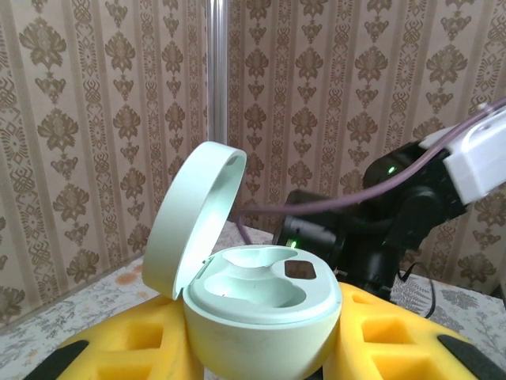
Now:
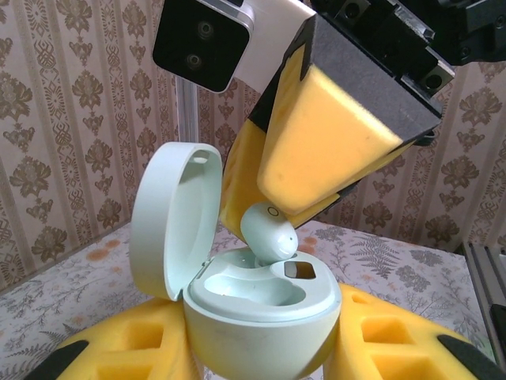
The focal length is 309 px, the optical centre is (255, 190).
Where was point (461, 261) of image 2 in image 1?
[499, 305]
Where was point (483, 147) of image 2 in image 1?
out of view
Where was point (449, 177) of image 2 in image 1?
[483, 214]
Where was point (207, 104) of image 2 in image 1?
[236, 134]
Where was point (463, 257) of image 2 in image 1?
[501, 301]
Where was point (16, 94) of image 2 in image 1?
[64, 127]
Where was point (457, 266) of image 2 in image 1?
[494, 310]
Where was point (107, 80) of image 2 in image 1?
[145, 113]
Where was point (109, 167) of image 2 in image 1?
[141, 193]
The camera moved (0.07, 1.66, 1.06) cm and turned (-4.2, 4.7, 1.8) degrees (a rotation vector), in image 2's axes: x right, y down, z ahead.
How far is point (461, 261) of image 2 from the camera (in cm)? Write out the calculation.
In image 1: (499, 305)
Lens distortion: small
Without the rotation = (499, 305) rotated by (4.2, -4.7, -1.8) degrees = (458, 267)
Shift in y = 267 - 261 = 6 px, too small to triangulate
Depth by eye ≈ 61.4 cm
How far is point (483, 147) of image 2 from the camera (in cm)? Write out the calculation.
In image 1: out of view, so can't triangulate
Depth by eye ≈ 60.6 cm
